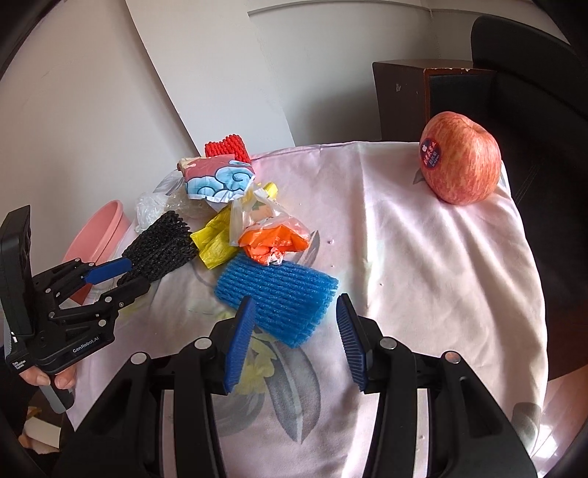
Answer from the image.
- Which is the more distant of the orange bag @ (272,242) and the point at (356,156)?
- The point at (356,156).
- Which is closer to the camera if you compare the red apple @ (461,163) and the point at (311,437)?
- The point at (311,437).
- What's the as-the-crow-flies distance from the point at (356,156) to the orange bag @ (272,242) (cm)?
- Approx. 13.7 cm.
- In terms of depth, which comes first from the camera: the point at (393,187) or the point at (424,394)?
- The point at (424,394).
- From where this photo was taken, how far away is the point at (205,234) (cm)?
- Approx. 21.0 cm.
- Work out how far the point at (392,153) is from the camera's viewpoint. (Unit: cm)
- Approx. 21.2 cm.
